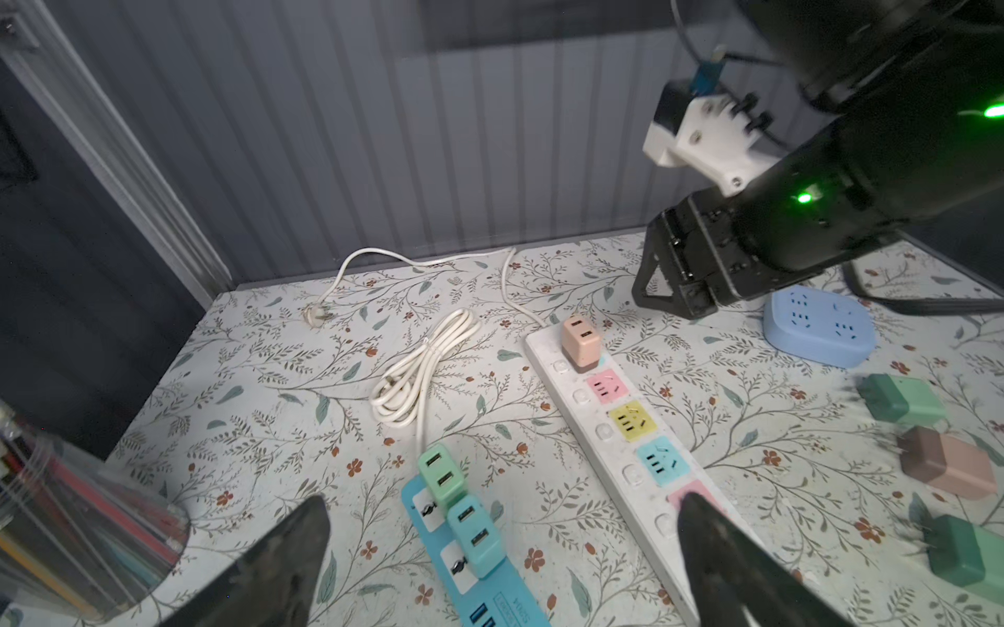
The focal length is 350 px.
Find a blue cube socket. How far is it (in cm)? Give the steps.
Position in the image: (472, 525)
Opposite edges: (459, 543), (494, 527)
Span in pixels = √((494 - 459)² + (543 - 527)²) = 38 px
Actual span ≈ 2.6 cm
Depth = focal length · actual span / span in pixels = 350 · 2.6 / 38 = 23.9 cm
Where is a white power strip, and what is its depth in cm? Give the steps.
Position in the image: (646, 468)
Opposite edges: (604, 486), (680, 440)
Span in pixels = √((680 - 604)² + (486 - 440)²) = 89 px
Actual span ≈ 8.2 cm
Depth = focal length · actual span / span in pixels = 350 · 8.2 / 89 = 32.2 cm
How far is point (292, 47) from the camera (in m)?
0.442
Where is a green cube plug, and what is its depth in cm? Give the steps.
Position in the image: (901, 399)
Opposite edges: (898, 423), (904, 377)
Span in pixels = √((904 - 898)² + (423 - 377)²) = 46 px
Actual span ≈ 4.5 cm
Depth = focal length · actual span / span in pixels = 350 · 4.5 / 46 = 34.2 cm
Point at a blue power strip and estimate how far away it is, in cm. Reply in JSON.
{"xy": [497, 602], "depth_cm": 25.4}
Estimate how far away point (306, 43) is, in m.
0.442
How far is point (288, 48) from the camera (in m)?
0.443
